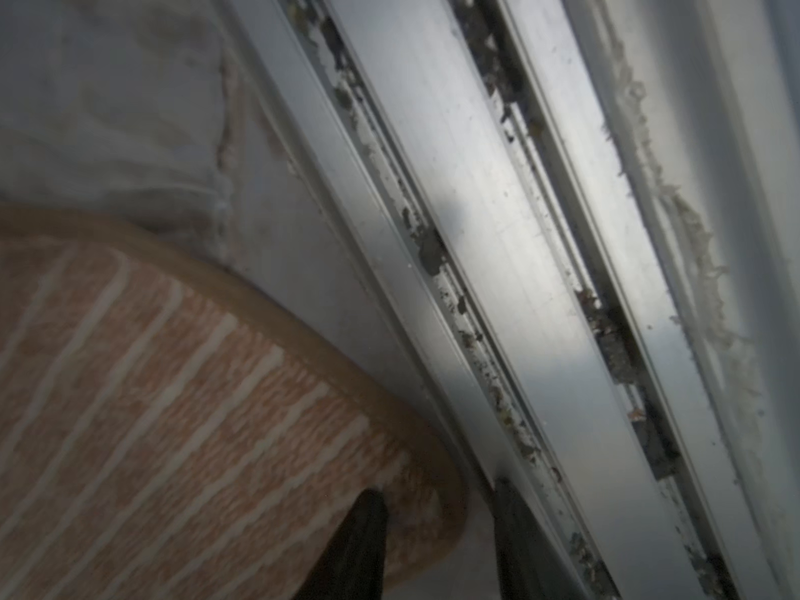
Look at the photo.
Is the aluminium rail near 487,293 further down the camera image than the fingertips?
No.
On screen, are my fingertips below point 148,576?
No.
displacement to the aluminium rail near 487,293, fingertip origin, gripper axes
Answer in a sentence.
Shift 1.0 centimeters to the right, 5.5 centimeters up and 0.9 centimeters forward.
